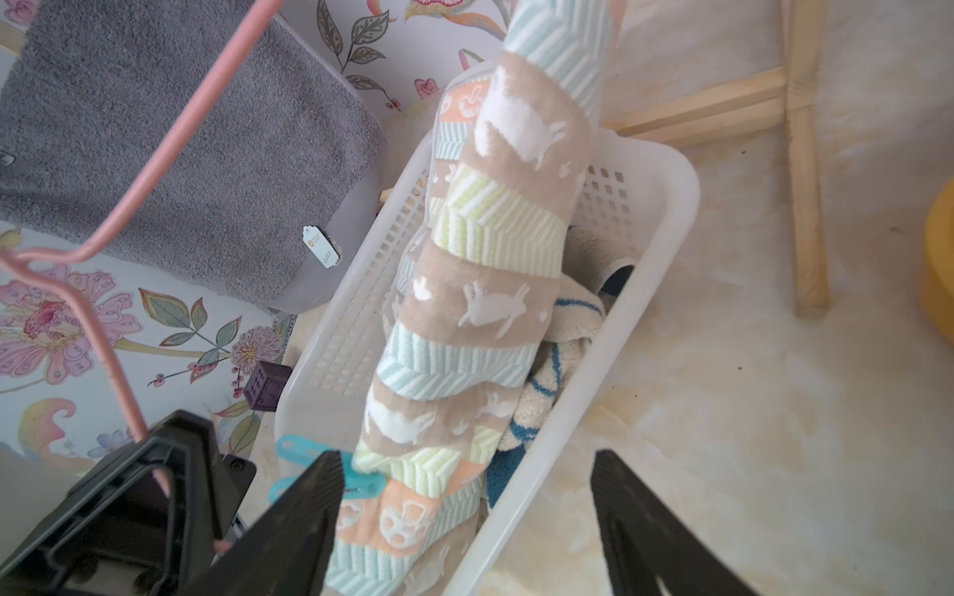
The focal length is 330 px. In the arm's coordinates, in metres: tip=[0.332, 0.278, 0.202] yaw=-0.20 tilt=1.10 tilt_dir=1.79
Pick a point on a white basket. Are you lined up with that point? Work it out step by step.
White basket: pixel (637, 201)
Going straight down, the gripper lands at: (641, 477)
Offset right in the image ≈ 0.049 m
Offset up in the image ≈ 0.141 m
Image right, in the arm's axes = (cos(yaw), sin(yaw)) = (cos(-0.20), sin(-0.20)) = (0.980, -0.199)
Image up, in the arm's axes = (-sin(yaw), cos(yaw)) = (0.199, 0.980)
Move = offset right * image right + offset up * image up = 0.049 * (0.980, -0.199) + 0.141 * (0.199, 0.980) = (0.076, 0.128) m
Goal = tip + move = (0.332, 0.278) + (0.076, 0.128) = (0.408, 0.406) m
Length of the move = sqrt(0.076^2 + 0.128^2) = 0.149 m
Lined up (within 0.02 m)? 0.149 >= 0.02, so no
